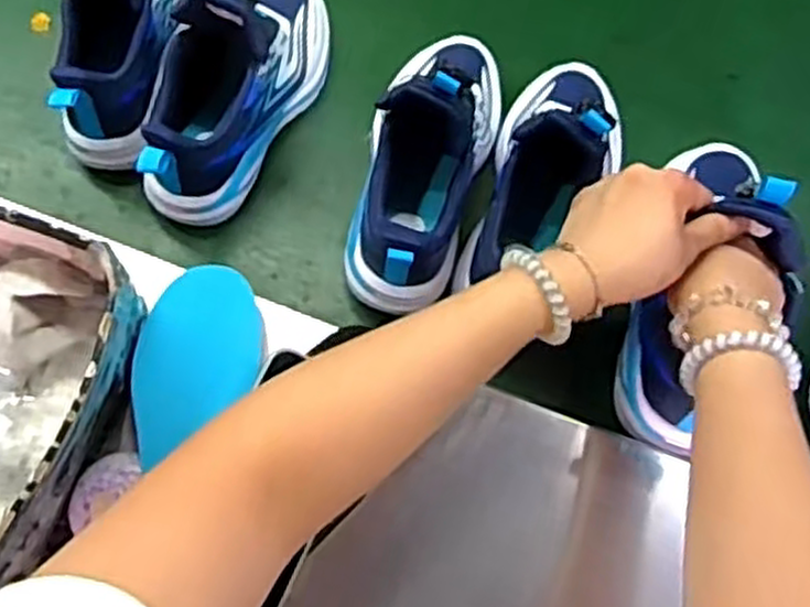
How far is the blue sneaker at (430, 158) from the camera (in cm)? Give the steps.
Edges: (460, 34), (390, 316)
Real size parallel to the image plane ~ 20.3 cm
Size in pixels = sqrt((460 - 390)**2 + (316 - 34)**2) = 291 px
Focal length ~ 850 px
Depth = focal length * real size / size in pixels = 850 * 20.3 / 291 = 59.3 cm
